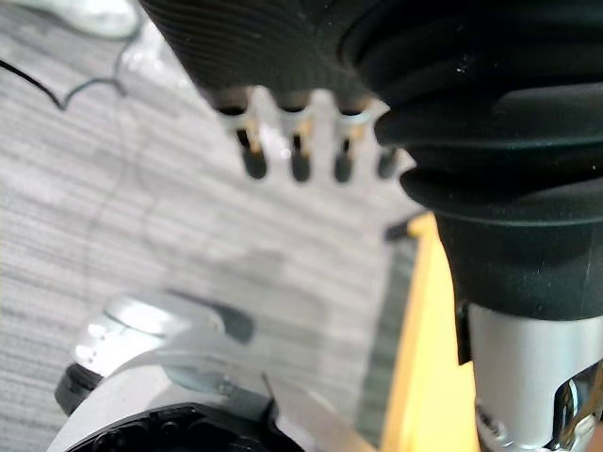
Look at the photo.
Q: Are the camera and the floor located at x=113, y=236 separated by more than 10 inches?
A: yes
Q: dist the floor located at x=113, y=236 to point x=428, y=231? I need it in inches. Leave out the unit.
A: 22.9
Q: Which is farther away in this picture, point x=145, y=424 or point x=5, y=243?
A: point x=5, y=243
Q: Check whether the distance from the camera to point x=207, y=237 is below 30 inches.
A: yes
Q: distance from camera to point x=226, y=253? I need it in inches. Leave out the unit.
A: 22.5
Q: Estimate depth: point x=428, y=231. I need it in inches. Leave out the unit.
A: 22.0
